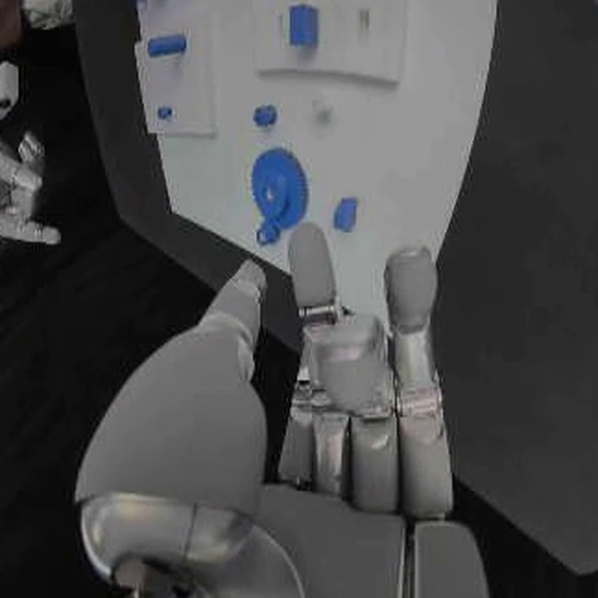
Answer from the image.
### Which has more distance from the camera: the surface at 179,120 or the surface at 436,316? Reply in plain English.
In terms of distance to the camera, between the surface at 436,316 and the surface at 179,120 the larger belongs to the surface at 179,120.

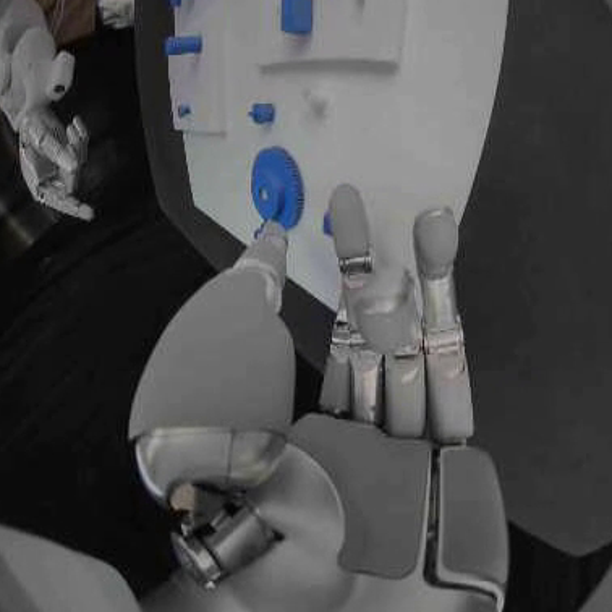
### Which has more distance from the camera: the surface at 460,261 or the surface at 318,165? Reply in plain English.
In terms of distance to the camera, between the surface at 318,165 and the surface at 460,261 the larger belongs to the surface at 318,165.

